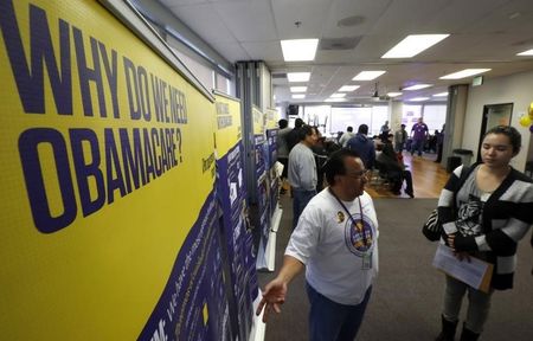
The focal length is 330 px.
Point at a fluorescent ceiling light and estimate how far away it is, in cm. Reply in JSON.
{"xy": [413, 45], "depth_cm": 424.0}
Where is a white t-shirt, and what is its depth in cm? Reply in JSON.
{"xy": [336, 246], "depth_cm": 161.9}
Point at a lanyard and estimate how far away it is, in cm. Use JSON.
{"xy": [350, 214], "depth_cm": 164.3}
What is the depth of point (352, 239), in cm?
162.4
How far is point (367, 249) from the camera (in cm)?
164.6
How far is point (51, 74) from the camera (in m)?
0.691
